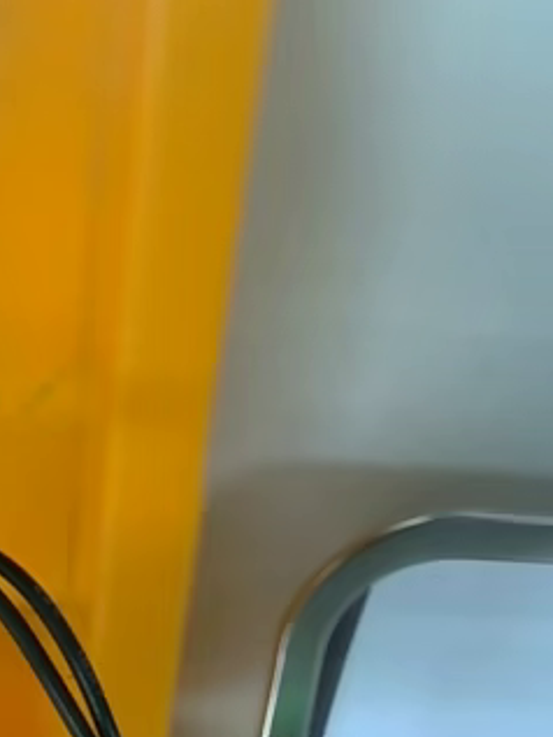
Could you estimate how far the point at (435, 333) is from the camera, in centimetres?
22.3cm
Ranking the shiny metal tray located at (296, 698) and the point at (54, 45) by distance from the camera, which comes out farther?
the shiny metal tray located at (296, 698)
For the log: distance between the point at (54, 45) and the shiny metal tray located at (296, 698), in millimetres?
155mm
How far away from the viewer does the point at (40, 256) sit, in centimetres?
19.8cm
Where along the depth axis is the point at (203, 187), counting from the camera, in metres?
0.133m
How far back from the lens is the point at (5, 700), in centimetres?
19.7cm
